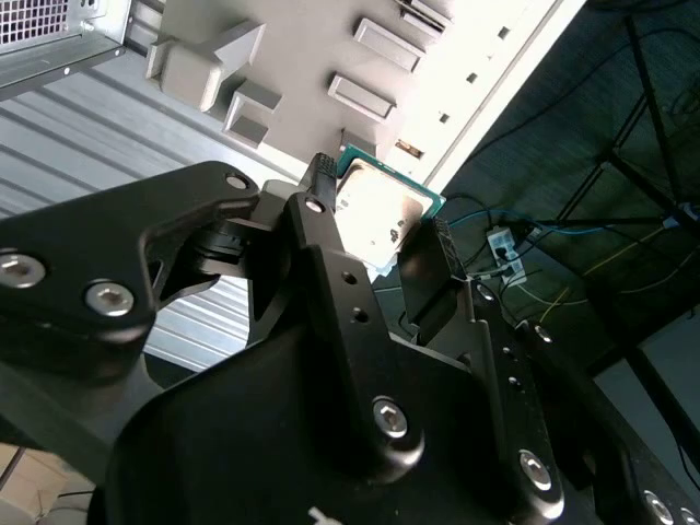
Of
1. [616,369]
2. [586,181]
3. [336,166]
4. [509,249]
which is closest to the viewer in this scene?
[336,166]

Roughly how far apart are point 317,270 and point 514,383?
0.154 ft

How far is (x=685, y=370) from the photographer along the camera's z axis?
1115mm

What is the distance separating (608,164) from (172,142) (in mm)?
1247

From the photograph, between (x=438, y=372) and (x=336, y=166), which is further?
(x=336, y=166)

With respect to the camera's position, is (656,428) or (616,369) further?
(616,369)

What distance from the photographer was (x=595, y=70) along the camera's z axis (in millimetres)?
1112

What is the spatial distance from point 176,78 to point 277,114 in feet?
0.51

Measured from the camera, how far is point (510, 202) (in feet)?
4.41

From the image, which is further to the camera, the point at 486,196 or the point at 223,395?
the point at 486,196

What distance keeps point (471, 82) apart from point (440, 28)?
6.6 cm

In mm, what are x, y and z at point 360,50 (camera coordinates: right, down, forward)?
(10, -171, 351)

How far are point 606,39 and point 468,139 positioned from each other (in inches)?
38.16

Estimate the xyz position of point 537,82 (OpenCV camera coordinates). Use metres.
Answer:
(0.502, -0.471, 1.138)

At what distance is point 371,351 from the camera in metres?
0.07

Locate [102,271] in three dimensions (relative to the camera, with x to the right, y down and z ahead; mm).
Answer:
(-39, 2, 67)

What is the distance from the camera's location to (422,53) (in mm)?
340

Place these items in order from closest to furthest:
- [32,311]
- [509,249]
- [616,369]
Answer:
[32,311] → [509,249] → [616,369]

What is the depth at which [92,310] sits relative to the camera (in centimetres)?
6.1

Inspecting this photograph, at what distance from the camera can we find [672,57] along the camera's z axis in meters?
1.09

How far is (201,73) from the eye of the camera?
23.5 cm

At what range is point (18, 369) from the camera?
2.33 inches

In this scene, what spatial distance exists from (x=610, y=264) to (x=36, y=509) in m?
1.75
